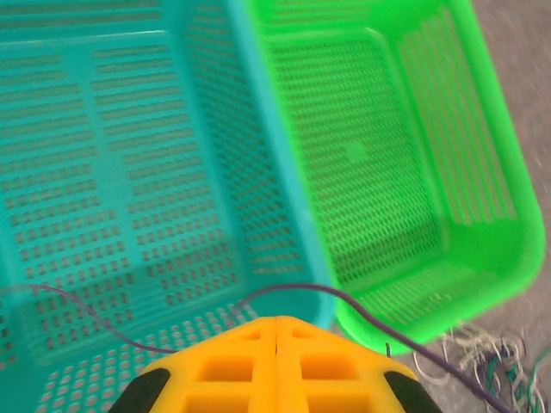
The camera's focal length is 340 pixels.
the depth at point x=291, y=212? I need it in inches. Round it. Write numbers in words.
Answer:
ten inches
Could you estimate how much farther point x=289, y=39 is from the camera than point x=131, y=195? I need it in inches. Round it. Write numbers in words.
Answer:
three inches
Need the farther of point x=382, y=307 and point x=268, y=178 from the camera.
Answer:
point x=382, y=307
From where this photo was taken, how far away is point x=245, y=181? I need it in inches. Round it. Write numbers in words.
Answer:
twelve inches
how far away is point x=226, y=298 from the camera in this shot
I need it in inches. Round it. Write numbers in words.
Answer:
thirteen inches
